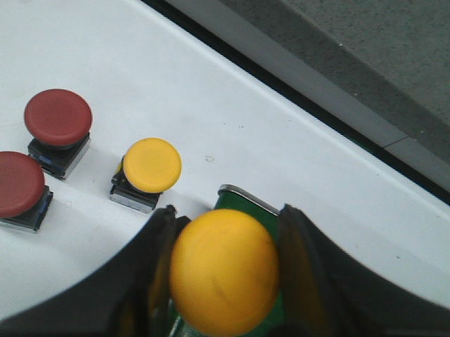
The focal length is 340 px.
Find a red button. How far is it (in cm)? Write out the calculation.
Pixel: (58, 116)
Edges: (58, 89), (58, 146)
Apparent size = 146 - 89 = 57 px
True size ~ 3.8 cm
Depth = focal length * true size / apparent size = 340 * 3.8 / 57 = 22.7 cm
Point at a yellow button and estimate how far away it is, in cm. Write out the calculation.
Pixel: (152, 161)
Edges: (132, 145), (172, 185)
Apparent size = sqrt((172 - 132)**2 + (185 - 145)**2) = 57 px
True size ~ 3.8 cm
Depth = focal length * true size / apparent size = 340 * 3.8 / 57 = 22.7 cm
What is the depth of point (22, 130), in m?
0.278
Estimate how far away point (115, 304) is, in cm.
6.5
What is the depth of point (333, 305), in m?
0.073
